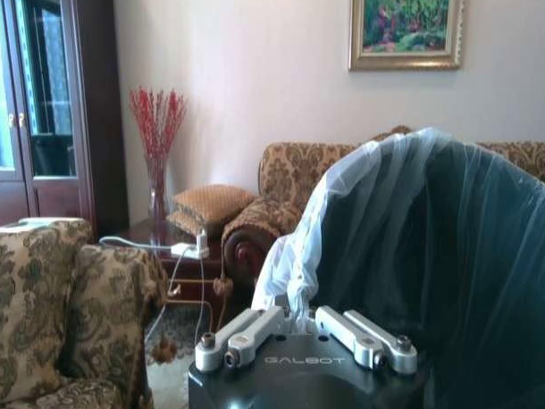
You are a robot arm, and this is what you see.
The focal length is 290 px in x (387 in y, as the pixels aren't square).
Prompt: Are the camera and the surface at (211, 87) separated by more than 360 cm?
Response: no

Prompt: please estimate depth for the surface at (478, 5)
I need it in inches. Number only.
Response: 79.3

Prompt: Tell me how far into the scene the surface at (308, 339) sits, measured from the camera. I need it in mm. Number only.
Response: 141

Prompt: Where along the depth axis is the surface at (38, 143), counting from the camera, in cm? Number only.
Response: 202.1

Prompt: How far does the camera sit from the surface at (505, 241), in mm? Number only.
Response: 216

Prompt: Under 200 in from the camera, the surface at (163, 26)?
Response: yes

